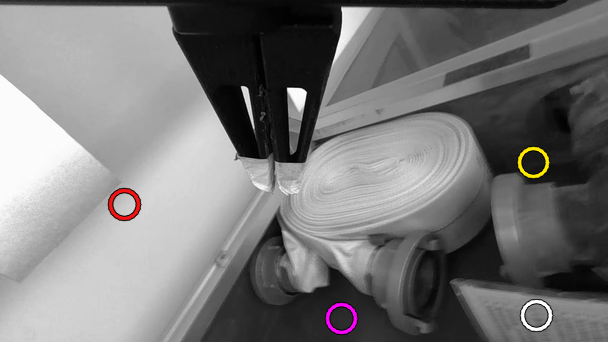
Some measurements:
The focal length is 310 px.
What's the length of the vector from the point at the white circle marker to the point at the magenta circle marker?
29.3cm
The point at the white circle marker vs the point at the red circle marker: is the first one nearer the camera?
yes
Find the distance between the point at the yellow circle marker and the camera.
41.8cm
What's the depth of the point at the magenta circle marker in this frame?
43.6cm
